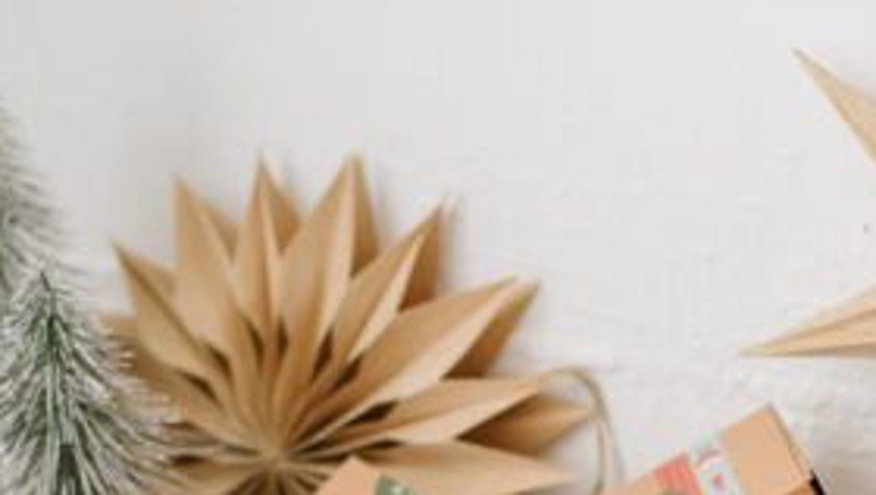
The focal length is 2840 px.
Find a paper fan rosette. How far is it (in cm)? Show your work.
Position in the image: (336, 374)
Endpoints: (117, 317), (599, 418)
Span in pixels = √((599 − 117)² + (418 − 317)²) = 492 px
True span ≈ 24.4 cm
Distance from the camera = focal length × true span / span in pixels = 2840 × 24.4 / 492 = 140.8 cm
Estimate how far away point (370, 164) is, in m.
1.398
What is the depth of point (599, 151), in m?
1.317
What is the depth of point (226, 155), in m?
1.452
